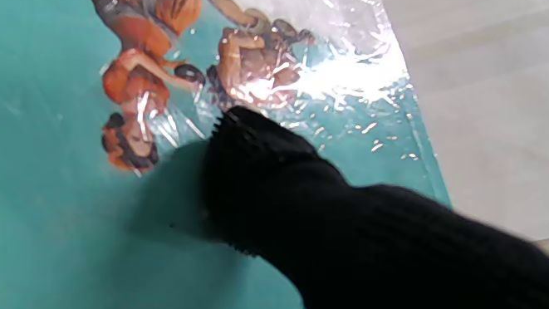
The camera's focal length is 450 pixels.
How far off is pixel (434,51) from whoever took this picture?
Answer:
about 54.2 centimeters
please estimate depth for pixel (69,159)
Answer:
about 8.6 centimeters
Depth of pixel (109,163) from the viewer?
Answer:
about 9.2 centimeters
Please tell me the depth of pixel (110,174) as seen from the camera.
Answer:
about 9.1 centimeters
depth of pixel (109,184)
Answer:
about 9.0 centimeters
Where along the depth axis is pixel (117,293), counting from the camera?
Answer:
about 8.2 centimeters
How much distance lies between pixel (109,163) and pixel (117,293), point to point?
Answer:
about 2.7 centimeters
